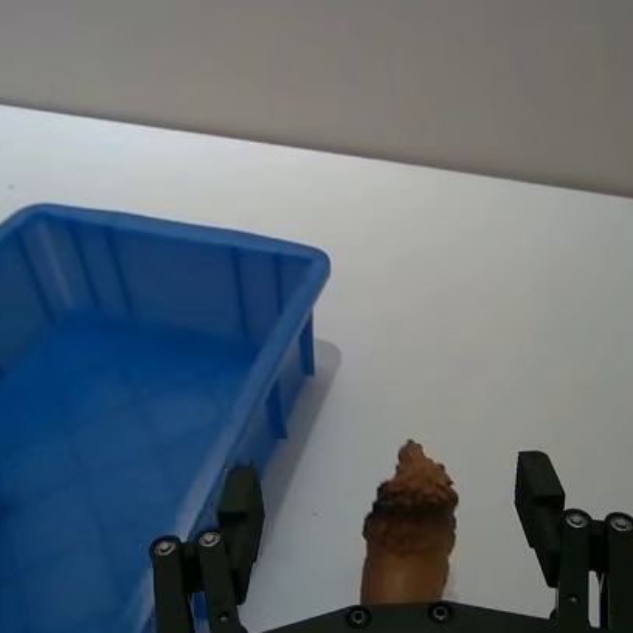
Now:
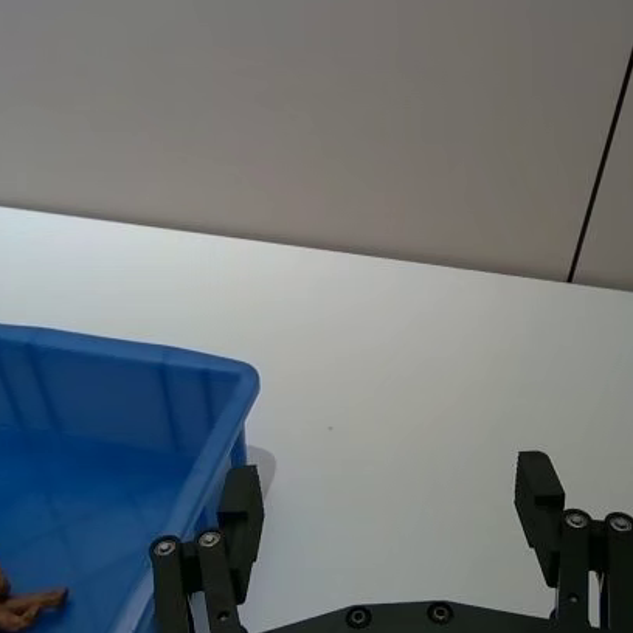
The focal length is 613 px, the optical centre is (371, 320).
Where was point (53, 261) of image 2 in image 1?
[123, 166]
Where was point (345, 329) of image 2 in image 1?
[408, 236]
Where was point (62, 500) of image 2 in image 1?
[138, 377]
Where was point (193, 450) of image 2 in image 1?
[261, 338]
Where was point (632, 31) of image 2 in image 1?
out of view
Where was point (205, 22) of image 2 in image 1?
out of view
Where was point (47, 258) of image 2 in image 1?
[117, 163]
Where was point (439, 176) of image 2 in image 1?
[510, 83]
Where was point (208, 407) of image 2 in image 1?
[278, 293]
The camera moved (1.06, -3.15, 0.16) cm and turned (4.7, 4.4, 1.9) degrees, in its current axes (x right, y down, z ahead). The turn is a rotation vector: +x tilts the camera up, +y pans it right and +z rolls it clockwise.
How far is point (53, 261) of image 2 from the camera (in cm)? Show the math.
Same point in image 1: (123, 166)
Lens distortion: small
With the camera's turn undone = (123, 166) rotated by (-4.7, -4.4, -1.9) degrees = (67, 223)
Parallax in y = 223 - 261 = -38 px
Pixels from centre = 223 - 320 = -97 px
Depth = (focal length * move down - pixels from centre * move ahead) / parallax = (613 * (-3.15) - (-97) * 0.16) / (-38) = (-1930.95 - (-15.52)) / (-38) = -1915.43 / (-38) = 50.4 cm
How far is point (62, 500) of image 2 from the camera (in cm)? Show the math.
Same point in image 1: (138, 377)
Lens distortion: small
With the camera's turn undone = (138, 377) rotated by (-4.7, -4.4, -1.9) degrees = (82, 440)
Parallax in y = 440 - 500 = -60 px
Pixels from centre = 440 - 320 = 120 px
Depth = (focal length * move down - pixels from centre * move ahead) / parallax = (613 * (-3.15) - 120 * 0.16) / (-60) = (-1930.95 - 19.2) / (-60) = -1950.15 / (-60) = 32.5 cm
